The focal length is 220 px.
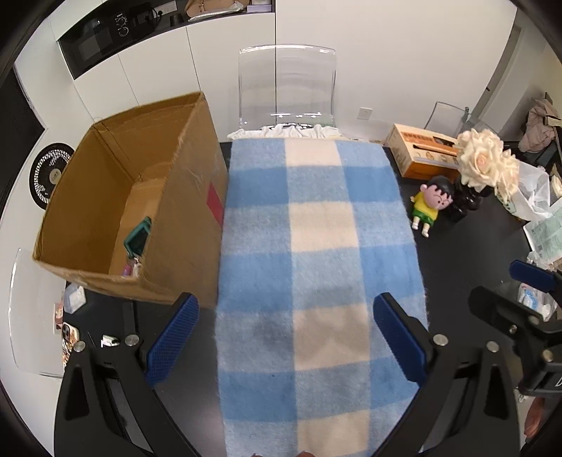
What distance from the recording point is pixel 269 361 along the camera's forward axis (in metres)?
0.306

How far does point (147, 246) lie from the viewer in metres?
0.157

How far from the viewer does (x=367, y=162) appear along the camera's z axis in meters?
0.482

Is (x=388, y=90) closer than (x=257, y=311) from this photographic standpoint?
No

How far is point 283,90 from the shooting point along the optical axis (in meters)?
1.014

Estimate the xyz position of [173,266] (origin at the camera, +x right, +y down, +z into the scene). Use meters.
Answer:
(-0.119, 0.036, 0.205)

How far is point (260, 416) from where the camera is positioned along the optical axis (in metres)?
0.261

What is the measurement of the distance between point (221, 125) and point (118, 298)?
1.198m

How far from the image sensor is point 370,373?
29.3 cm

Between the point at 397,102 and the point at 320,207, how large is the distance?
1.192 m

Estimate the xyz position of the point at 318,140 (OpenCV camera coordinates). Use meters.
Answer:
(0.082, -0.233, 0.511)

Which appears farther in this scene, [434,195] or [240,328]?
[434,195]

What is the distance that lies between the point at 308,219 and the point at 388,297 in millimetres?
320

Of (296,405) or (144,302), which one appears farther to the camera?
(144,302)

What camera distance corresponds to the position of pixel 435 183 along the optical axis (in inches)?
13.98

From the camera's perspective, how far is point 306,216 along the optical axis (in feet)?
1.370

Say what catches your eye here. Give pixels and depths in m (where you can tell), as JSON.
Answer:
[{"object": "yellow shirt", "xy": [430, 204], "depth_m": 0.380}, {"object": "clear chair", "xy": [286, 88]}, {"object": "open brown cardboard box", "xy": [169, 197], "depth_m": 0.192}, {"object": "orange carton", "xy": [422, 155], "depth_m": 0.426}, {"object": "teal case", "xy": [138, 237], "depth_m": 0.330}, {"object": "blue-and-cream checked cloth", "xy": [316, 246], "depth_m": 0.392}]

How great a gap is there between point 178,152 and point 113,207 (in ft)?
1.063
